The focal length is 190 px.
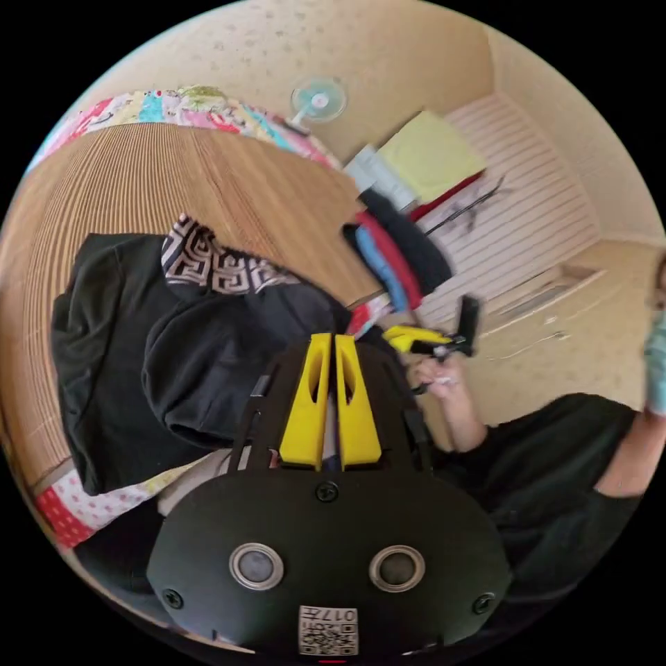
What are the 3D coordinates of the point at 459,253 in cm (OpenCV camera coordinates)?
(140.5, -99.2, 183.7)

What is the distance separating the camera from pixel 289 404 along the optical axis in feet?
0.255

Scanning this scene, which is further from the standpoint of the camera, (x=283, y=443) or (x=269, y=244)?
(x=269, y=244)

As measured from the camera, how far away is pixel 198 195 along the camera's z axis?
0.303 meters

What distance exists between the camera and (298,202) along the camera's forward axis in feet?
1.788

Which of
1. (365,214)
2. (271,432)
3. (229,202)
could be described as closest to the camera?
(271,432)

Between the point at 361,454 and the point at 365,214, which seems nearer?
the point at 361,454

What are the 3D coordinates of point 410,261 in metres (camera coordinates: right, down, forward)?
(0.252, -0.269, 0.603)

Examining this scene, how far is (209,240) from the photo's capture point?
0.915 feet

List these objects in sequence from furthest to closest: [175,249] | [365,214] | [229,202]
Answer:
[365,214] → [229,202] → [175,249]

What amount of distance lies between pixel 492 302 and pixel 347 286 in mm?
2303

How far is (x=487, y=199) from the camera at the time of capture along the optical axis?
4.461 ft

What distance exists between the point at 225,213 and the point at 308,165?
0.671 meters

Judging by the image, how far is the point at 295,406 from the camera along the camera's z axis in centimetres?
7.7

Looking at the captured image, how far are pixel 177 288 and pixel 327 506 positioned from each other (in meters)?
0.299

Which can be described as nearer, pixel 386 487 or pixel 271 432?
pixel 386 487

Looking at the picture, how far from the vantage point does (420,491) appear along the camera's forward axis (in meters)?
0.044

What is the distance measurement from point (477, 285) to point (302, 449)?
260.6 centimetres

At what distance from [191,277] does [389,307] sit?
0.624 metres

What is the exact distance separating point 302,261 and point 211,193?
295 millimetres

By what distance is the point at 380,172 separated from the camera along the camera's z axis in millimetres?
1503

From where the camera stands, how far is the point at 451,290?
6.907 ft

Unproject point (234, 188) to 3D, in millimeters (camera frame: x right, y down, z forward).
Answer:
(-266, -401, 381)
